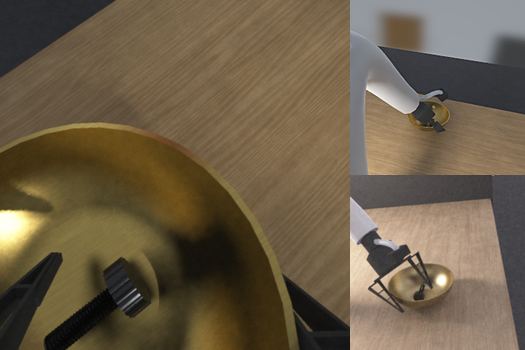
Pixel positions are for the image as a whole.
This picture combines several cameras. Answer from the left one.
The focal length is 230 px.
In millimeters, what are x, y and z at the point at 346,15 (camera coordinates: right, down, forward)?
(151, -142, 217)

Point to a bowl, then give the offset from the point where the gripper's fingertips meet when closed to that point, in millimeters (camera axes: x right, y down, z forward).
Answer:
[95, 224], offset (-41, -10, 26)

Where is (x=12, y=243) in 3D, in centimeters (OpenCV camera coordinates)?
(-10.2, 4.3, 13.2)

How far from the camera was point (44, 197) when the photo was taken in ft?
0.453

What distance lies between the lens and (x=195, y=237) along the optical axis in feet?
0.422

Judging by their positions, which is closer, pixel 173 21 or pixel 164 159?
pixel 164 159

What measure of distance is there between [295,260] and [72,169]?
14.5cm

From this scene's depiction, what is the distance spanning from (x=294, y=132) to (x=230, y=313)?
0.430 feet

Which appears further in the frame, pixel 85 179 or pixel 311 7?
pixel 311 7

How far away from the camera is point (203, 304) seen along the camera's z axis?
4.77 inches

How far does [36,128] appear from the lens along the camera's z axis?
0.185m

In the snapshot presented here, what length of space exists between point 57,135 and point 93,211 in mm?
56

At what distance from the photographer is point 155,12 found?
9.18 inches

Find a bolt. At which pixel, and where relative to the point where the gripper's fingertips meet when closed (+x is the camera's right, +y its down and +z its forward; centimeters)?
(96, 310), offset (-2.8, 2.7, -0.8)

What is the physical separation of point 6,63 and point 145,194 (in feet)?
6.165

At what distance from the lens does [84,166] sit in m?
0.136

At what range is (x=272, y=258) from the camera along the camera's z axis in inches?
3.54

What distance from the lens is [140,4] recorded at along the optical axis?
0.787 feet

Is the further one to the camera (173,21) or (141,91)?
(173,21)
